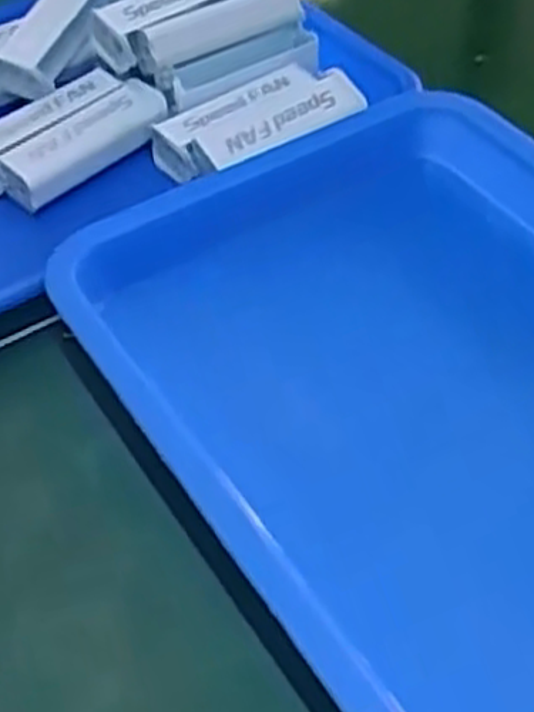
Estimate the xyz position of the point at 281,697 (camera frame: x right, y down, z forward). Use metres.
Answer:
(0.005, 0.124, 0.368)

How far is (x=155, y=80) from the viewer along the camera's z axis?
57.7cm

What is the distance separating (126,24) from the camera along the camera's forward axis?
0.574 metres

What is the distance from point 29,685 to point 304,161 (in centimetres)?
29.6

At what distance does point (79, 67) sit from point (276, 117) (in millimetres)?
134

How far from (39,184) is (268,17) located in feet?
0.572

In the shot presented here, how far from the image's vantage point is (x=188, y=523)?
42.8 centimetres

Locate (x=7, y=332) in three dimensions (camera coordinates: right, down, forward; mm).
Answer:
(-129, -12, 493)

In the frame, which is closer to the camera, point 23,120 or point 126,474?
point 126,474

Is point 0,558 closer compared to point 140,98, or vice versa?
point 0,558

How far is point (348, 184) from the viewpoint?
0.530 meters

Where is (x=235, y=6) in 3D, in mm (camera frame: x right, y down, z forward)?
(-19, -209, 592)

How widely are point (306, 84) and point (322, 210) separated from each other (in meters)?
0.091

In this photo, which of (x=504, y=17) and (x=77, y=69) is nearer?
(x=77, y=69)

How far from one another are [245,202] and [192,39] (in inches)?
5.03

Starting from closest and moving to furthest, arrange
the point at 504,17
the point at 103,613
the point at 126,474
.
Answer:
the point at 103,613, the point at 126,474, the point at 504,17

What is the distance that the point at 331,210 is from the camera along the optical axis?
531mm

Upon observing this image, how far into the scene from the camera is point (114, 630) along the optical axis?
394mm

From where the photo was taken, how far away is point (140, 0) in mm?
587

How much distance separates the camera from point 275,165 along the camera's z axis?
52.8 cm

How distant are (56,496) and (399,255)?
228mm

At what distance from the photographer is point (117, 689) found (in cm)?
37.7

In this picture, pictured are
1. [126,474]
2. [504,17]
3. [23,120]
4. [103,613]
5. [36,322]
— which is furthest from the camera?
[504,17]
